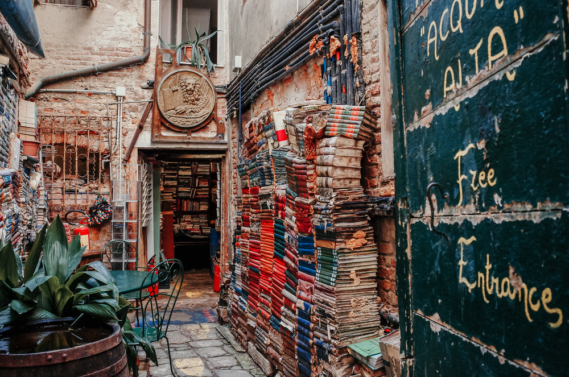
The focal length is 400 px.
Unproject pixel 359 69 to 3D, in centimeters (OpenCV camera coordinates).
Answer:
(57, -90, 301)

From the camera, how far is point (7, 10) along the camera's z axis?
3.43 m

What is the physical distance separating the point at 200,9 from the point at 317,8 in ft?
14.7

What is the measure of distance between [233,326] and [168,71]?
13.8 feet

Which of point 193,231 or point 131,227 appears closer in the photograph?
point 131,227

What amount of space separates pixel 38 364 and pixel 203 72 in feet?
19.5

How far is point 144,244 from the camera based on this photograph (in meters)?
7.12

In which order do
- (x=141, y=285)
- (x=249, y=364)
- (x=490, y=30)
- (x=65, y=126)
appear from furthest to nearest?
(x=65, y=126), (x=249, y=364), (x=141, y=285), (x=490, y=30)

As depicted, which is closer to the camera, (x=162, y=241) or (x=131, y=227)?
(x=131, y=227)

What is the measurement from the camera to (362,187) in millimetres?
2793

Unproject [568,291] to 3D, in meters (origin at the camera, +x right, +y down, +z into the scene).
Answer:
(0.53, 0.19, 0.75)

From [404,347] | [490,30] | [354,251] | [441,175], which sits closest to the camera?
[490,30]

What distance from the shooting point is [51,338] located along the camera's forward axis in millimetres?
1896

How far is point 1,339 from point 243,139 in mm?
4642

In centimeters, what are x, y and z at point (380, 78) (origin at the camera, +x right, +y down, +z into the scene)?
(65, -75, 270)

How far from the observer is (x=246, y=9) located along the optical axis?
6.19 m

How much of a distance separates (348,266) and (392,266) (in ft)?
0.97

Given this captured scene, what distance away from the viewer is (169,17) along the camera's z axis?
23.9 feet

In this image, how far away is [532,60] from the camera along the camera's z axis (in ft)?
2.76

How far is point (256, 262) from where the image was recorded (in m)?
4.26

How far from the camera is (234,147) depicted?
673 cm

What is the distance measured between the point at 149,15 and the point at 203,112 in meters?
1.88

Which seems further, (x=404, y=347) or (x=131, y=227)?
(x=131, y=227)
